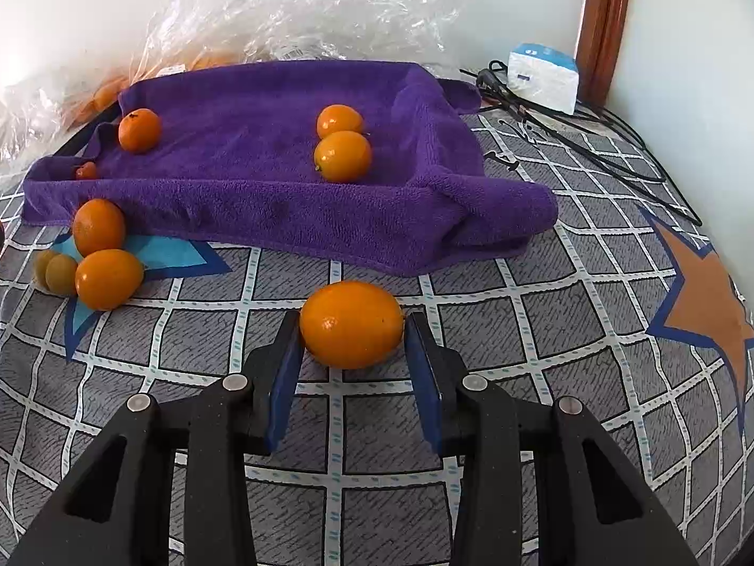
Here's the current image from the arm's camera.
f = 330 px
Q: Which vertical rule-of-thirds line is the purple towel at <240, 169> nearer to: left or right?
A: left
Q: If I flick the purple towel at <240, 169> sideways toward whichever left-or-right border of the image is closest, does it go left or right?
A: left
